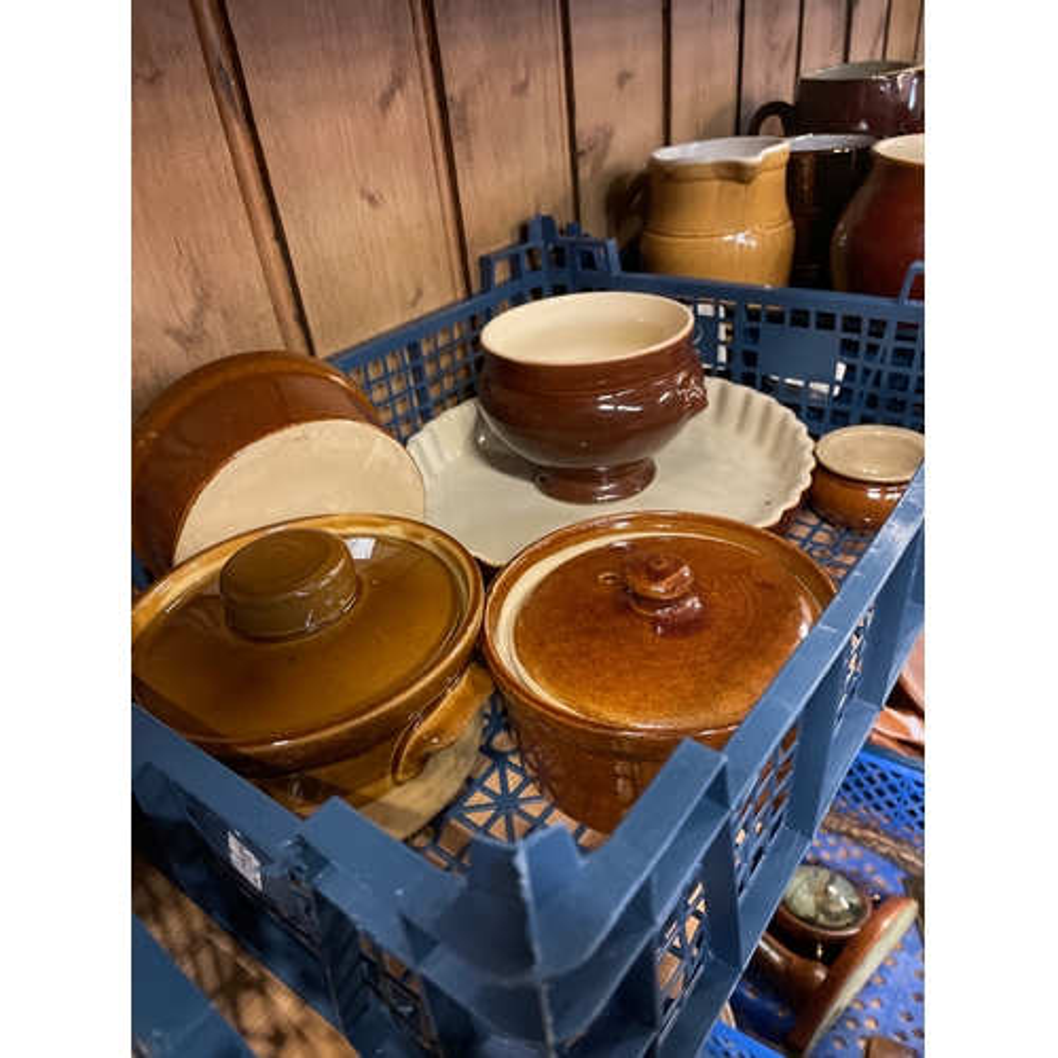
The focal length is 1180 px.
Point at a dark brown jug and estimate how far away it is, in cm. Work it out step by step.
Location: (853, 100)
Opposite edges: (750, 119), (923, 92)
Span in pixels = √((923 - 750)² + (119 - 92)²) = 175 px
Physical span ≈ 15.3 cm
Distance from the camera = focal length · physical span / span in pixels = 1180 · 15.3 / 175 = 103.2 cm
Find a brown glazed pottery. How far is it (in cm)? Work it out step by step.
Location: (322, 663)
Opposite edges: (132, 616), (483, 697)
Span in pixels = √((483 - 132)² + (697 - 616)²) = 360 px
Physical span ≈ 18.3 cm
Distance from the camera = focal length · physical span / span in pixels = 1180 · 18.3 / 360 = 60.0 cm
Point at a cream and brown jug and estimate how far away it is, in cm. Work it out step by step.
Location: (720, 210)
Opposite edges: (642, 231), (786, 193)
Span in pixels = √((786 - 642)² + (231 - 193)²) = 149 px
Physical span ≈ 11.5 cm
Distance from the camera = focal length · physical span / span in pixels = 1180 · 11.5 / 149 = 91.1 cm
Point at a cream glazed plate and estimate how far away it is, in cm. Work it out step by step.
Location: (692, 475)
Opposite edges: (426, 491), (811, 453)
Span in pixels = √((811 - 426)² + (491 - 453)²) = 387 px
Physical span ≈ 27.7 cm
Distance from the camera = focal length · physical span / span in pixels = 1180 · 27.7 / 387 = 84.5 cm
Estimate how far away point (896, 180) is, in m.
0.85
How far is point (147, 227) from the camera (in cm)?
70.3
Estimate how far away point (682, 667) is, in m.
0.61
